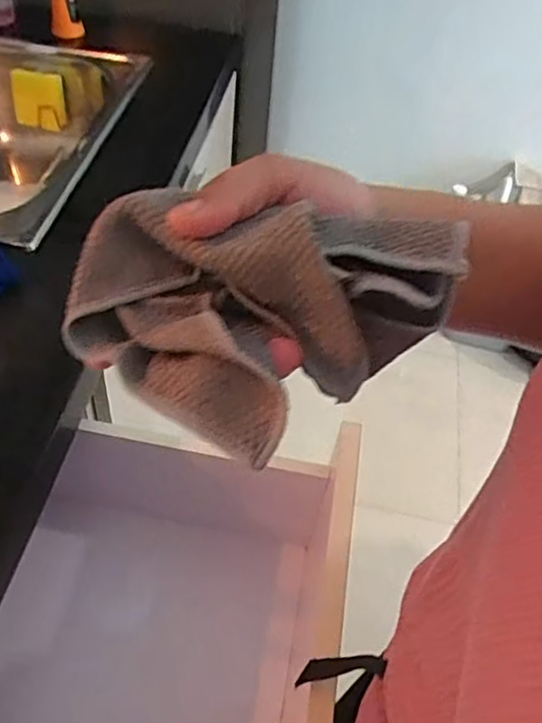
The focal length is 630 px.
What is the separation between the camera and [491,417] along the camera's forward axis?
1.506 m

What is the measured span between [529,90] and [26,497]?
1.662 meters

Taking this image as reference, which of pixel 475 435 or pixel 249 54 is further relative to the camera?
pixel 475 435

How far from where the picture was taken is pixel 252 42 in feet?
3.654

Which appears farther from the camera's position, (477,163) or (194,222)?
(477,163)

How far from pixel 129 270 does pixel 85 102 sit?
894 mm

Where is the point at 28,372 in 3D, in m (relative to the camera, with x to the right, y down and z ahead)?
(-0.228, 0.014, 0.578)

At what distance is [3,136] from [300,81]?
0.560m

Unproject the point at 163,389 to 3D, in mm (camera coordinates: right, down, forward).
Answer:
(-43, 13, 245)

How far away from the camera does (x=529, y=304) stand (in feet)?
1.232

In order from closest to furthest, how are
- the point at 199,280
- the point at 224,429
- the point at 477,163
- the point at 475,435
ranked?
the point at 224,429
the point at 199,280
the point at 475,435
the point at 477,163

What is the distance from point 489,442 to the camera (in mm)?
1519

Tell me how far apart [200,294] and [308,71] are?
1.134m

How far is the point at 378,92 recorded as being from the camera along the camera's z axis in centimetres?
150.1

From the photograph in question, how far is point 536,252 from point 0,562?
0.430m

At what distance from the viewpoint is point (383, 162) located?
164.2 cm

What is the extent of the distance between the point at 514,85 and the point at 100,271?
1686 millimetres

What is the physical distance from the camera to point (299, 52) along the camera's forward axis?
1.238 meters

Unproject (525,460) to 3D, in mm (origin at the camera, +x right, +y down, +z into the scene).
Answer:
(106, 44, 270)

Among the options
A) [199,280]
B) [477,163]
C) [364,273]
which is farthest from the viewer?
[477,163]

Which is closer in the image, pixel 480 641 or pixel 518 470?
pixel 480 641

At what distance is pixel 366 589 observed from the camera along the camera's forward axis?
1.305m

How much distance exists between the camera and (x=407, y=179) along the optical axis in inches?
66.38
